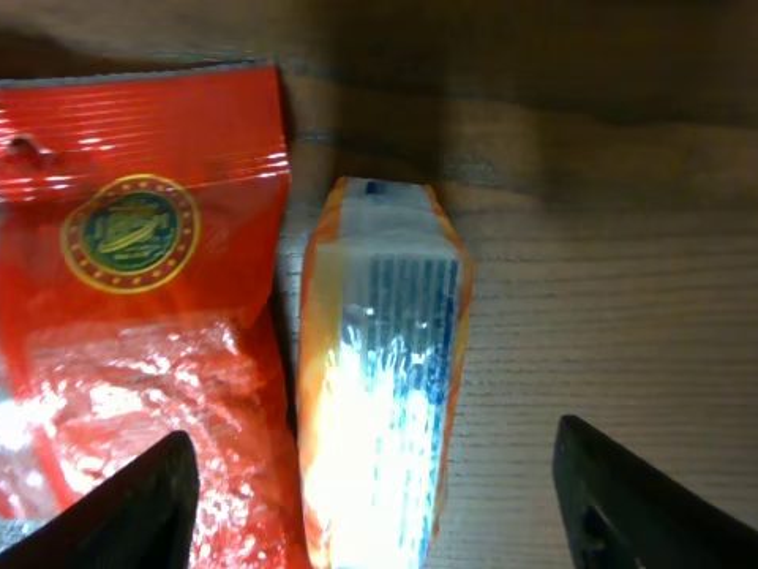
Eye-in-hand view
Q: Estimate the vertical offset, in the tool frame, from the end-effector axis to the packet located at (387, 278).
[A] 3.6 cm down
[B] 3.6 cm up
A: B
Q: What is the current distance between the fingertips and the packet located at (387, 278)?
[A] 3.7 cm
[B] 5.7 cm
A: A
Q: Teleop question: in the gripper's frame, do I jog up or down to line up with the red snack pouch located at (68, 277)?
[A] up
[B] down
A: A
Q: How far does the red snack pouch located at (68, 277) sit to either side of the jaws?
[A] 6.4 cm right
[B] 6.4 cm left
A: B
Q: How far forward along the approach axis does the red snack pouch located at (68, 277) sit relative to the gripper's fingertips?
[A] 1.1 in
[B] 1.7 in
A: A
